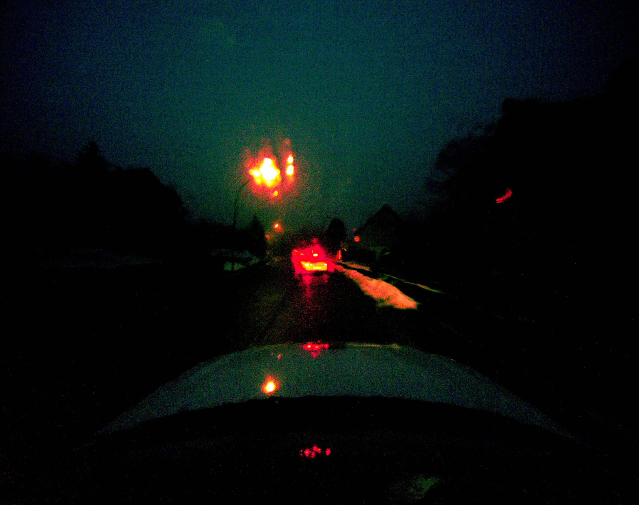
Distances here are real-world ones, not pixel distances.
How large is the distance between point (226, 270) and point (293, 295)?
11235 millimetres

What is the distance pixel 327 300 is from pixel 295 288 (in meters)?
3.07

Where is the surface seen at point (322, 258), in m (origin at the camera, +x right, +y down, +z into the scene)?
(-0.12, 0.48, 16.26)

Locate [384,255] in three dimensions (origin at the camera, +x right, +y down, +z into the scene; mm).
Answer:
(3821, 257, 14985)

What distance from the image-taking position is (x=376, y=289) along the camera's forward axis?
336 inches

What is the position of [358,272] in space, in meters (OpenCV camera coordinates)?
(2.03, 1.24, 14.04)

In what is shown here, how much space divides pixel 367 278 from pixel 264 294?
16.7 ft

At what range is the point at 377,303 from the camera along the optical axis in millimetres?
7134

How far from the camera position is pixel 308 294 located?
8.74m

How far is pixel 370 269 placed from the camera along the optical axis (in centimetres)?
1814

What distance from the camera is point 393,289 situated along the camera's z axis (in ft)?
24.4

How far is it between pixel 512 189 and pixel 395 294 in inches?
384

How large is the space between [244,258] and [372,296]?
2371cm

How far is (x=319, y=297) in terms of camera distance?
8.03 meters

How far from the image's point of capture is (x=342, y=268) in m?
19.4

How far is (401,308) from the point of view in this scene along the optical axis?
6.50 m

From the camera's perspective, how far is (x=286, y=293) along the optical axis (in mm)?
8957
